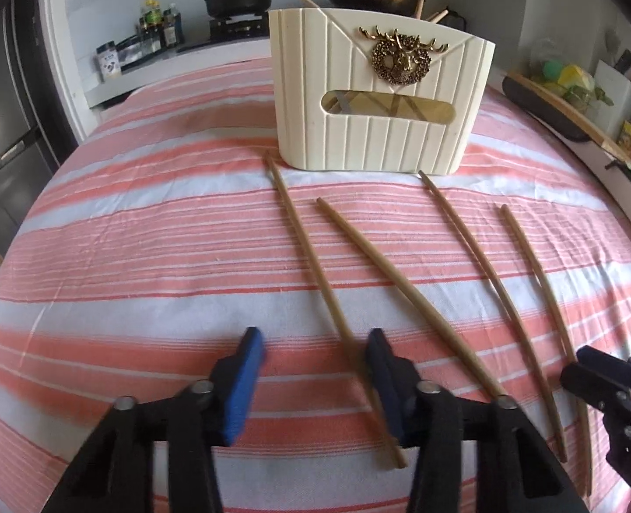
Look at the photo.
What's the distance from my viewpoint to the cream ribbed holder at (381, 92)?
Answer: Depth: 0.151 meters.
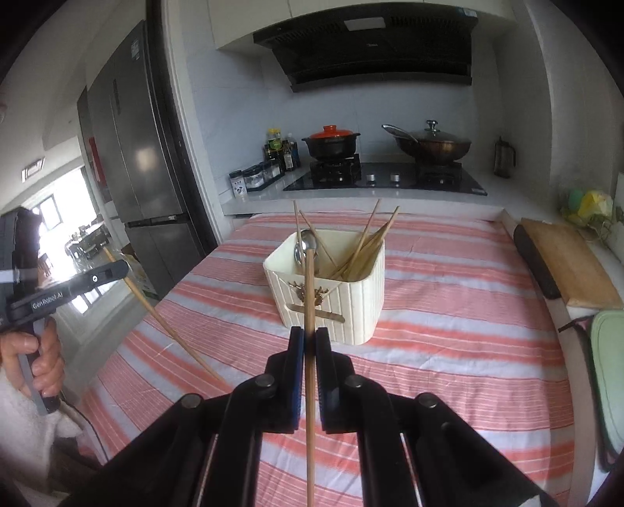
What's the distance from my viewpoint to pixel (254, 303)?
Answer: Depth: 0.472 meters.
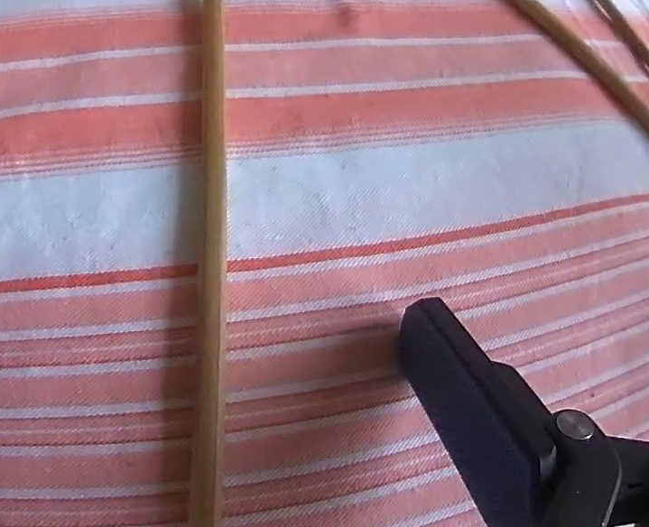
What's the distance from my viewpoint to pixel (428, 1)?
Answer: Depth: 0.169 meters.
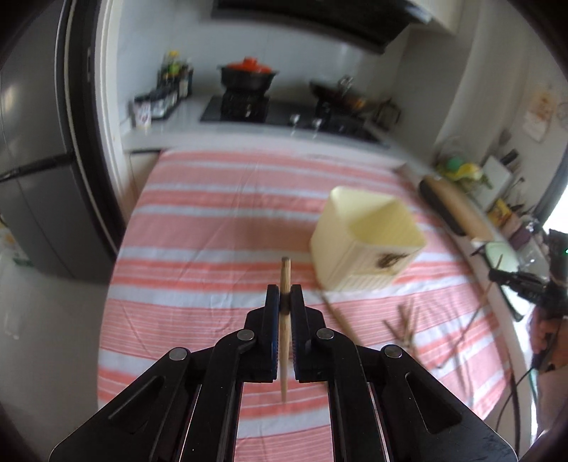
What's the distance from my viewpoint to pixel (208, 232)?
Answer: Depth: 0.389 meters.
